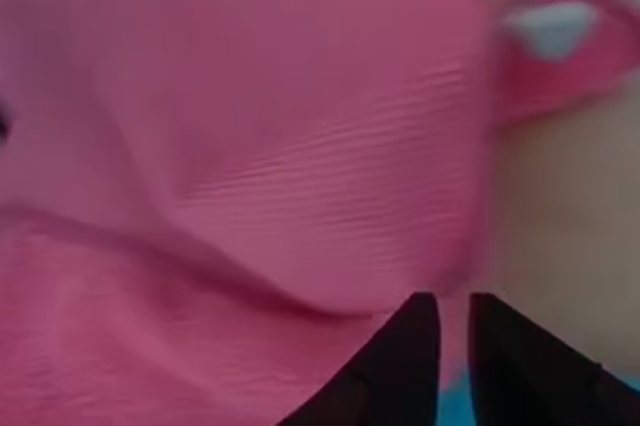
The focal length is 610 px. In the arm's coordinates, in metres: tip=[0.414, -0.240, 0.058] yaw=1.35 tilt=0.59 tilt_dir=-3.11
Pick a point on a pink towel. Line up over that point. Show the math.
Pink towel: pixel (259, 79)
Where the gripper would land: (481, 339)
Error right in the picture ≈ -0.063 m
Error up in the picture ≈ 0.077 m
Picture right, in the arm's axes = (cos(yaw), sin(yaw)) = (cos(1.35), sin(1.35)) = (0.219, 0.976)
Picture up, in the arm's axes = (-sin(yaw), cos(yaw)) = (-0.976, 0.219)
Move = error right * picture right + error up * picture up = -0.063 * (0.219, 0.976) + 0.077 * (-0.976, 0.219) = (-0.089, -0.045) m
Target = tip + move = (0.414, -0.240) + (-0.089, -0.045) = (0.325, -0.285) m
Distance to move = sqrt((-0.089)^2 + (-0.045)^2) = 0.100 m
Lined up to begin with (within 0.02 m)? 0.100 >= 0.02, so no
